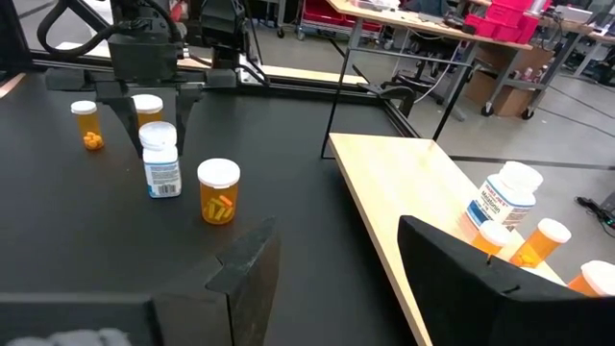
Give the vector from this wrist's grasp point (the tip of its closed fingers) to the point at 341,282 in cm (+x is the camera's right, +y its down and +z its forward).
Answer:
(2.4, 9.7, 22.7)

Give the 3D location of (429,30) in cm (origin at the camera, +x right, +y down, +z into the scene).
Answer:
(94.8, -114.6, 244.9)

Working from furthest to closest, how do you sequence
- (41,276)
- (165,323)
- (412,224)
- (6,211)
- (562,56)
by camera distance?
(562,56) > (6,211) > (41,276) > (412,224) > (165,323)

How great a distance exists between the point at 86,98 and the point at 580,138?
410.2 cm

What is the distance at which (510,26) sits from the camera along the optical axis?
252.2cm

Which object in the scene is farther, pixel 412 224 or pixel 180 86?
pixel 180 86

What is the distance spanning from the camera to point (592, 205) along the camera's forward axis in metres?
2.105

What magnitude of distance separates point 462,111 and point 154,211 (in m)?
3.361

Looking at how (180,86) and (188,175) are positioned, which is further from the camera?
(188,175)

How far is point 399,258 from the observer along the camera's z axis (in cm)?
31.5

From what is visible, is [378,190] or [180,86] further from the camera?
[378,190]

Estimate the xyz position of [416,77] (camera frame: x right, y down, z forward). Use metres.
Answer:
(1.128, -1.027, 3.264)

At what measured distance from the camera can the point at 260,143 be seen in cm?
51.5

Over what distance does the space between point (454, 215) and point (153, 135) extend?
1.205ft

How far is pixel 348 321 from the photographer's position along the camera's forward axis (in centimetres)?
30.2

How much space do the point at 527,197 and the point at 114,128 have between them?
1.848 ft

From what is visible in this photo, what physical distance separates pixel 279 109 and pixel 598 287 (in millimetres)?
525

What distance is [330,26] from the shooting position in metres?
4.035

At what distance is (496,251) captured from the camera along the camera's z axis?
28.9 centimetres

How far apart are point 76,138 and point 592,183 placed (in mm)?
3257

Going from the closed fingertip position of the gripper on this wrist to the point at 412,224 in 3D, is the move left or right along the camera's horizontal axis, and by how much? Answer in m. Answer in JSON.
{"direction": "right", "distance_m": 0.021}

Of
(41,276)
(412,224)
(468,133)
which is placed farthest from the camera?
(468,133)

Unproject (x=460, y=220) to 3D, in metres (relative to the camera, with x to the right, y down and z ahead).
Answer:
(0.186, 0.056, 0.380)

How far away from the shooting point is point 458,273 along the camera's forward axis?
0.070m

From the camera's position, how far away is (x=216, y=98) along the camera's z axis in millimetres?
610

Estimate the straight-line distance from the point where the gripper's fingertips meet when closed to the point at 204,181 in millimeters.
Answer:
250

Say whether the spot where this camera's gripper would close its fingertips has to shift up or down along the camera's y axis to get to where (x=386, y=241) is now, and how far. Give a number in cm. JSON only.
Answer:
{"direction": "down", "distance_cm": 5.2}
